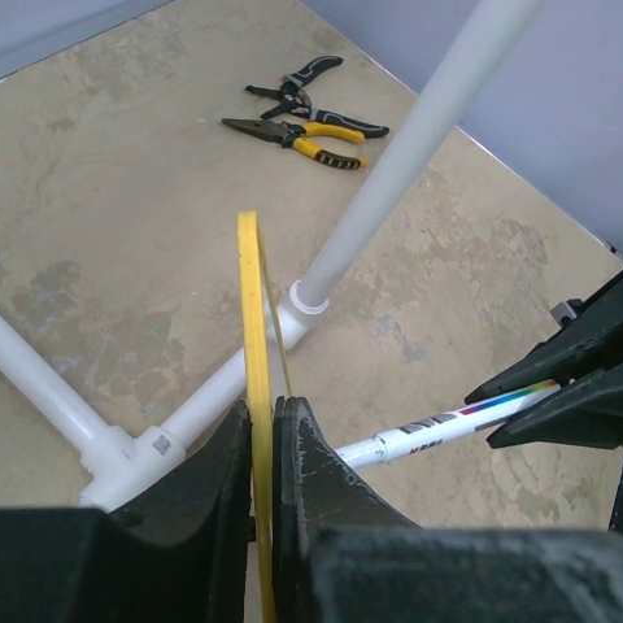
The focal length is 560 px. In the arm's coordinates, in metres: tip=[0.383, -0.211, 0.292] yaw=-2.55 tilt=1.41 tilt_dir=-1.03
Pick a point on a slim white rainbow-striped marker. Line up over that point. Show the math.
Slim white rainbow-striped marker: pixel (451, 425)
Where the gripper would land: (158, 561)
Gap right in the picture ≈ 0.073 m
Gap up in the picture ≈ 0.015 m
Picture right, in the arm's axes = (cos(yaw), sin(yaw)) = (cos(-2.55), sin(-2.55)) = (-0.830, -0.558)
Picture up, in the arm's axes = (-sin(yaw), cos(yaw)) = (0.558, -0.830)
Move = gap right * picture right + gap up * picture up = 0.073 * (-0.830, -0.558) + 0.015 * (0.558, -0.830) = (-0.052, -0.053) m
Target = tip + move = (0.383, -0.211) + (-0.052, -0.053) = (0.331, -0.264) m
Length of the move = sqrt((-0.052)^2 + (-0.053)^2) = 0.074 m
Lined up to begin with (within 0.02 m)? 0.074 >= 0.02, so no
